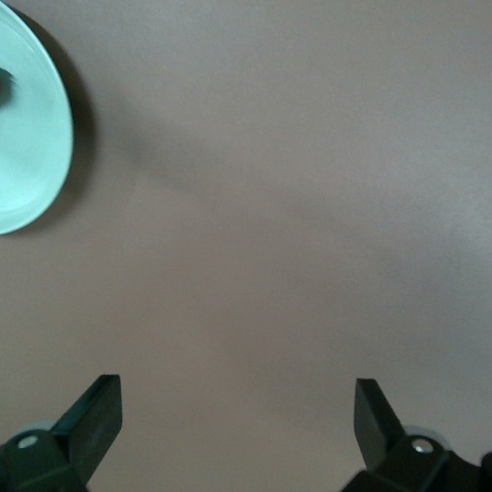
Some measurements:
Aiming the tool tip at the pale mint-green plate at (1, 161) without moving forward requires 21.7 centimeters to the left and 12.3 centimeters up.
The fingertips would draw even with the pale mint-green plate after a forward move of 18.8 centimeters.
